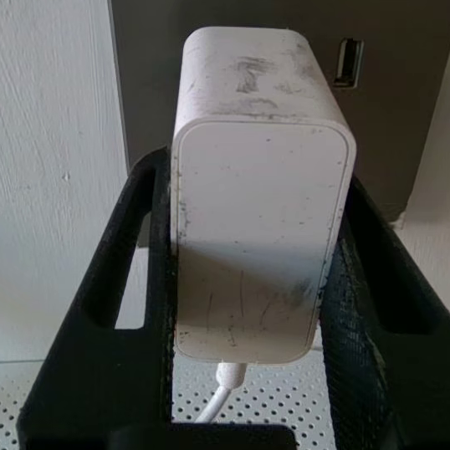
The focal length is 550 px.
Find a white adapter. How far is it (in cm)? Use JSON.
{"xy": [264, 144], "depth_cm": 8.9}
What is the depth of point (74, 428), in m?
0.07
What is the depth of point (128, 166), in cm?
16.1
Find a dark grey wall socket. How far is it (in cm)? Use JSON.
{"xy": [369, 0], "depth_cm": 13.5}
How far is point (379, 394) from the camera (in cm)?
7.2
